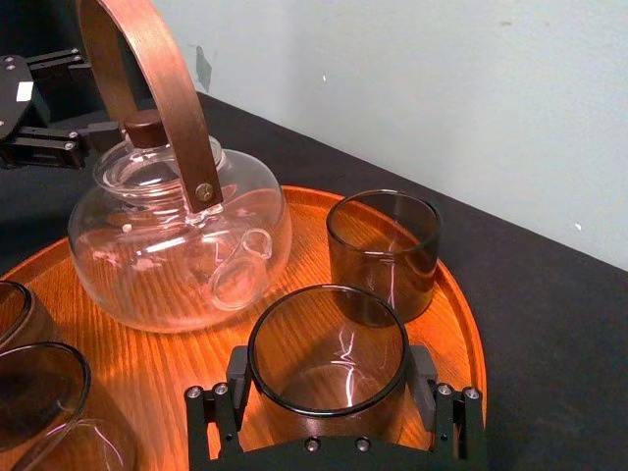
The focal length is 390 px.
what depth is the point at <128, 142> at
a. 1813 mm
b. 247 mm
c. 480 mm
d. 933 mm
b. 247 mm
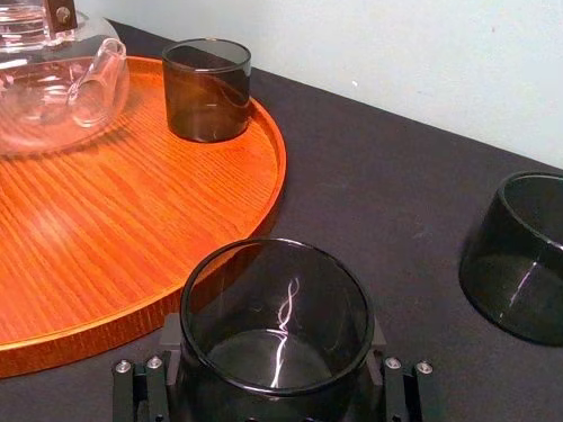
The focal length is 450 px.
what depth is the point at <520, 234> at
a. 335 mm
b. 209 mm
b. 209 mm
